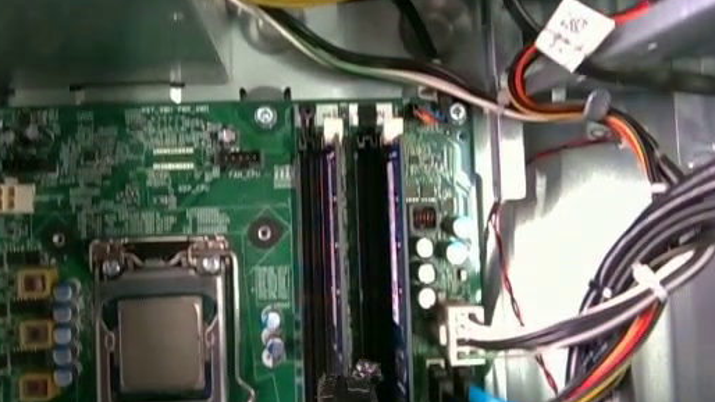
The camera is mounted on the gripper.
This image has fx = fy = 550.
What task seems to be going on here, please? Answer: Someone or a robot seems to be working on the inside of an open desktop computer, perhaps assembling or servicing it.
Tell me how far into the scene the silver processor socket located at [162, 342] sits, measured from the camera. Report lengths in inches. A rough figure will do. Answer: 8 in
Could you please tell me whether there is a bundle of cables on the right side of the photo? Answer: Yes, there is.
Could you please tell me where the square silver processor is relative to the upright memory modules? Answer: The processor is to the left of the memory modules, on the same green board.
